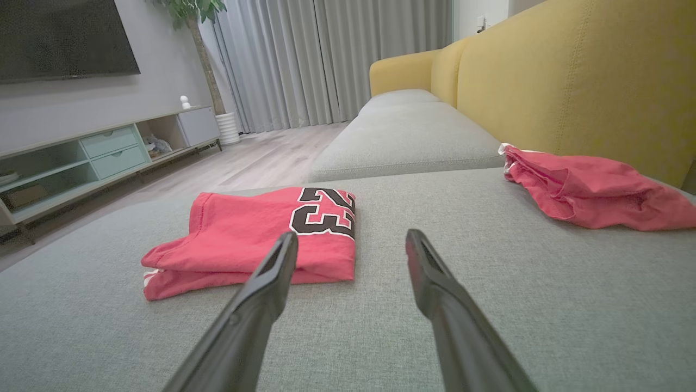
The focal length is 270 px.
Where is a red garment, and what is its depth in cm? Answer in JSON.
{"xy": [237, 224], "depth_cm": 30.6}
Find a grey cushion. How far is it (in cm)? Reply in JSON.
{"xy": [583, 294], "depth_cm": 20.4}
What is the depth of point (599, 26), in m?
0.449
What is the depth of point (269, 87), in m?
3.753
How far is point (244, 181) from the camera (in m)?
1.926
